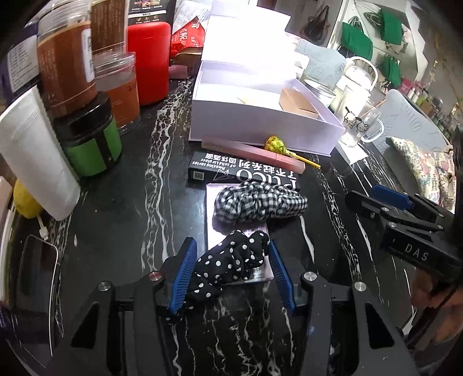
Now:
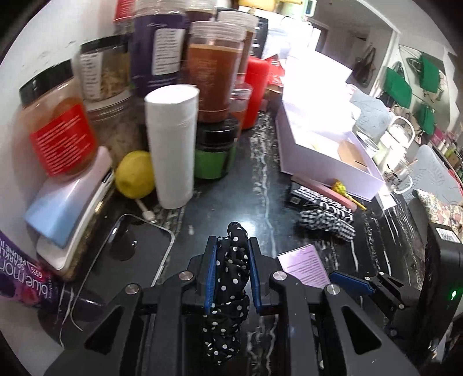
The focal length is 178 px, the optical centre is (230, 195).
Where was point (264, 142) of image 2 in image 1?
[175, 111]
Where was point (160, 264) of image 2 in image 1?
[51, 283]
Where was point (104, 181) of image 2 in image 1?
[9, 208]
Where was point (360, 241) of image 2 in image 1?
[317, 213]
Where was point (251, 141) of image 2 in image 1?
[159, 114]
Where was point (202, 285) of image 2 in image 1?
on the gripper
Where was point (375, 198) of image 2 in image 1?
[335, 150]
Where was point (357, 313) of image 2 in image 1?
on the gripper
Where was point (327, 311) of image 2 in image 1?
on the gripper
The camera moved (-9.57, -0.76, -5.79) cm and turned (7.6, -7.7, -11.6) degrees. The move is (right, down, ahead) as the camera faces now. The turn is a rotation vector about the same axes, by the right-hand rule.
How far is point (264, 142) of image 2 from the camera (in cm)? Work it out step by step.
In image 1: (175, 111)
Lens distortion: too large to triangulate
Depth ≈ 34.0 cm
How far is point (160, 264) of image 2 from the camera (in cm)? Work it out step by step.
In image 1: (51, 283)
Lens distortion: too large to triangulate
Depth ≈ 15.4 cm
